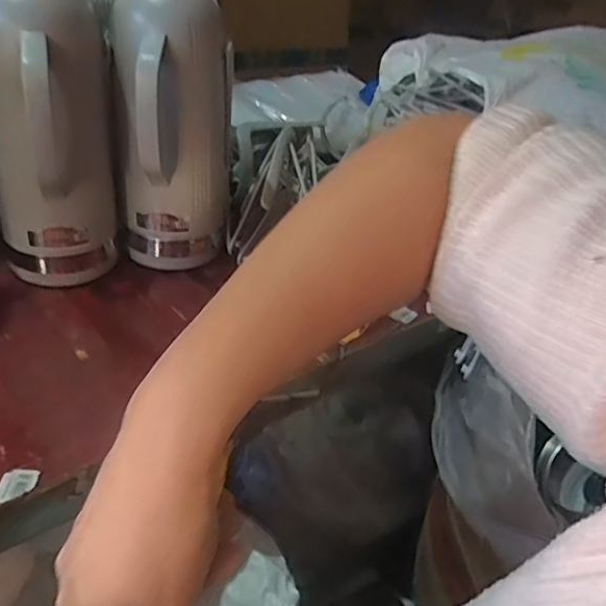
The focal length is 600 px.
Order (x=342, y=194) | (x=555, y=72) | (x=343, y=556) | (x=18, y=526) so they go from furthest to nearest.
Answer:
(x=343, y=556)
(x=555, y=72)
(x=18, y=526)
(x=342, y=194)

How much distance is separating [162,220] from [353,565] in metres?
0.707

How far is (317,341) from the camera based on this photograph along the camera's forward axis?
0.293m

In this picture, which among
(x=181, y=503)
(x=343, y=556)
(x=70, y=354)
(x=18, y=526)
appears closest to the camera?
(x=181, y=503)

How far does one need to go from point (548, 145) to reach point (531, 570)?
181 millimetres

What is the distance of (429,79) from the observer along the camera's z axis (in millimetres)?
885

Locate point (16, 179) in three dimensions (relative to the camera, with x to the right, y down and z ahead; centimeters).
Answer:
(-31.4, -13.5, 64.7)

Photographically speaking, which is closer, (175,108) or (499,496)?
(499,496)

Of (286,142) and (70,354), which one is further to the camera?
(286,142)

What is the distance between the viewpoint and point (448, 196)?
30.0cm

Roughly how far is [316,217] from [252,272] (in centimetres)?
4.4

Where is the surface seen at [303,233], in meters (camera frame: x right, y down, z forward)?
(0.000, -0.034, 0.293)

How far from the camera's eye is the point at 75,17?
597 mm

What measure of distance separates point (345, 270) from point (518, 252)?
0.083 m

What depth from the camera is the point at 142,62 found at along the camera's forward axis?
618 mm

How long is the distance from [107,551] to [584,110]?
0.866m

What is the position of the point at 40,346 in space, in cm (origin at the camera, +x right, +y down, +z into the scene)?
(-27.5, 4.5, 62.2)

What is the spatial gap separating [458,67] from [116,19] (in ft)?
1.640

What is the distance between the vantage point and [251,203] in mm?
820

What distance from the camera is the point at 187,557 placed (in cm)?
24.6

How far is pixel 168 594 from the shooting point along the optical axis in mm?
244

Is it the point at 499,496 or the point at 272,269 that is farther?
the point at 499,496

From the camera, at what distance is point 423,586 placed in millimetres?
937
